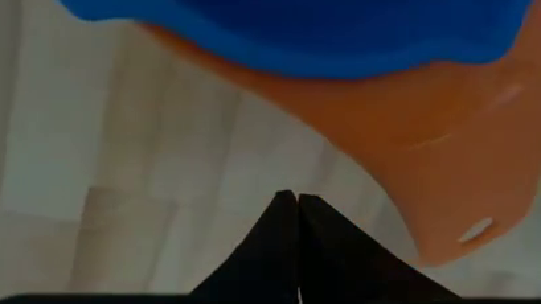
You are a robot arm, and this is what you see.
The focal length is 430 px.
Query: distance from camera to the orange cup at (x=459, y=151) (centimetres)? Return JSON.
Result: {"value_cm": 13.4}
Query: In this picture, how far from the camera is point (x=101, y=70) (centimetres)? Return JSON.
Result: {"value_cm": 10.8}
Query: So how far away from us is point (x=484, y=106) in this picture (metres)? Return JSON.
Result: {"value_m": 0.132}
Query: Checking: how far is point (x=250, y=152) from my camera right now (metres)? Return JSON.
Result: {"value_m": 0.126}
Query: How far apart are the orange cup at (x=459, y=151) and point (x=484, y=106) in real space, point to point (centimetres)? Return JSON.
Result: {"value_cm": 1.6}
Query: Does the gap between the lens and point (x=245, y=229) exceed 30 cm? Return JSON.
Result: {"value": false}
